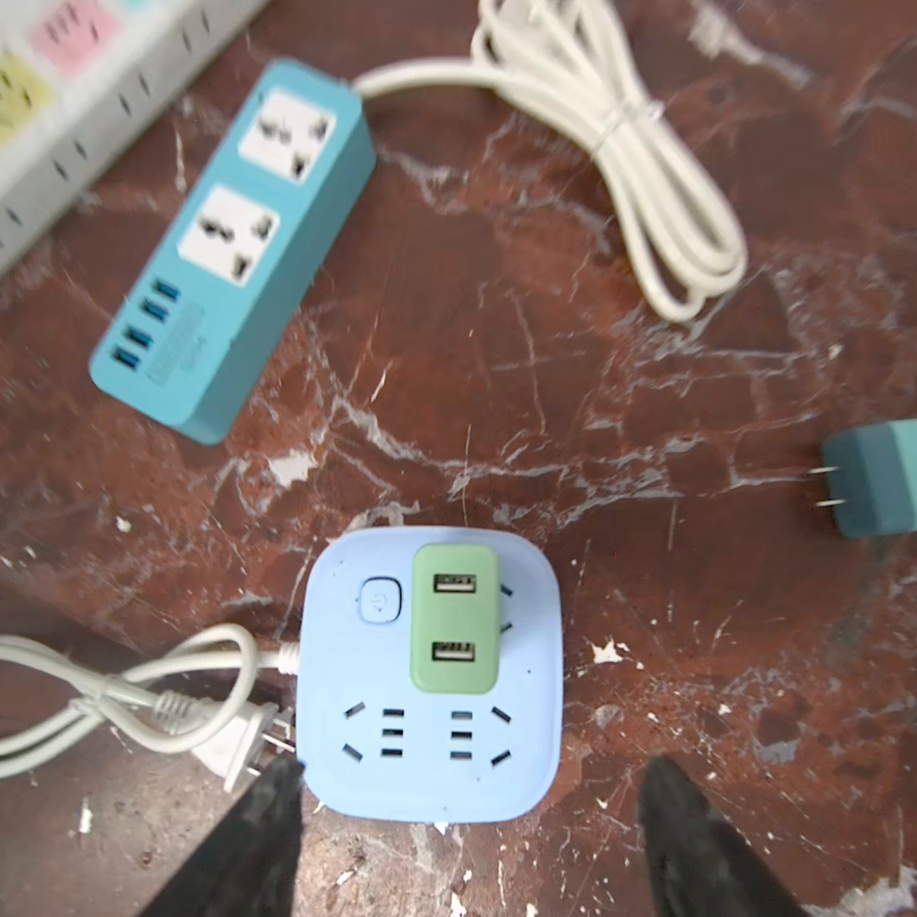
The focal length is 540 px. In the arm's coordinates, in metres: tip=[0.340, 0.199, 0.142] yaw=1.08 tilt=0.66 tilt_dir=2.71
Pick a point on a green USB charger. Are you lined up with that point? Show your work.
Green USB charger: pixel (454, 619)
Going straight down, the gripper lands at: (468, 709)
Offset right in the picture ~ -0.003 m
Offset up in the picture ~ 0.023 m
Picture right, in the arm's axes = (cos(yaw), sin(yaw)) = (cos(1.08), sin(1.08)) = (0.471, 0.882)
Picture up, in the arm's axes = (-sin(yaw), cos(yaw)) = (-0.882, 0.471)
Move = offset right * picture right + offset up * picture up = -0.003 * (0.471, 0.882) + 0.023 * (-0.882, 0.471) = (-0.022, 0.008) m
Goal = tip + move = (0.340, 0.199) + (-0.022, 0.008) = (0.318, 0.207) m
Distance to move = sqrt((-0.022)**2 + 0.008**2) = 0.023 m
Lined up (within 0.02 m)? 0.023 >= 0.02, so no
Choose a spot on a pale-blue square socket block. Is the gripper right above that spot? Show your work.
Pale-blue square socket block: pixel (432, 761)
Going straight down, the gripper lands at: (468, 709)
Offset right in the picture ~ -0.015 m
Offset up in the picture ~ -0.026 m
Picture right, in the arm's axes = (cos(yaw), sin(yaw)) = (cos(1.08), sin(1.08)) = (0.471, 0.882)
Picture up, in the arm's axes = (-sin(yaw), cos(yaw)) = (-0.882, 0.471)
Move = offset right * picture right + offset up * picture up = -0.015 * (0.471, 0.882) + (-0.026) * (-0.882, 0.471) = (0.016, -0.025) m
Goal = tip + move = (0.340, 0.199) + (0.016, -0.025) = (0.356, 0.174) m
Distance to move = sqrt(0.016**2 + (-0.025)**2) = 0.030 m
Lined up (within 0.02 m)? 0.030 >= 0.02, so no
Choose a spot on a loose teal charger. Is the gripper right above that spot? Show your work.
Loose teal charger: pixel (907, 476)
Going straight down, the gripper lands at: (468, 709)
Offset right in the picture ~ 0.171 m
Offset up in the picture ~ 0.071 m
Picture right, in the arm's axes = (cos(yaw), sin(yaw)) = (cos(1.08), sin(1.08)) = (0.471, 0.882)
Picture up, in the arm's axes = (-sin(yaw), cos(yaw)) = (-0.882, 0.471)
Move = offset right * picture right + offset up * picture up = 0.171 * (0.471, 0.882) + 0.071 * (-0.882, 0.471) = (0.018, 0.184) m
Goal = tip + move = (0.340, 0.199) + (0.018, 0.184) = (0.358, 0.383) m
Distance to move = sqrt(0.018**2 + 0.184**2) = 0.185 m
Lined up (within 0.02 m)? 0.185 >= 0.02, so no
